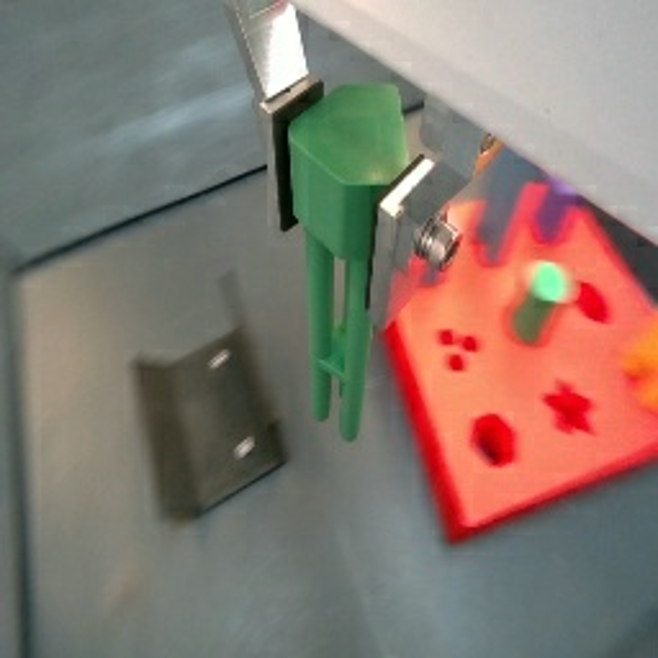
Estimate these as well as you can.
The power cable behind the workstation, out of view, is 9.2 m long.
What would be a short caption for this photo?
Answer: Gripper holding a green pronged piece near a red board
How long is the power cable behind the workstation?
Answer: 9.2 m
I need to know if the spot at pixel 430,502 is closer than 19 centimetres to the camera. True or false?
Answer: False
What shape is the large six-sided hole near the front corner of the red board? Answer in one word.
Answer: Hexagon
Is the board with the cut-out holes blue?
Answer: No, it's red
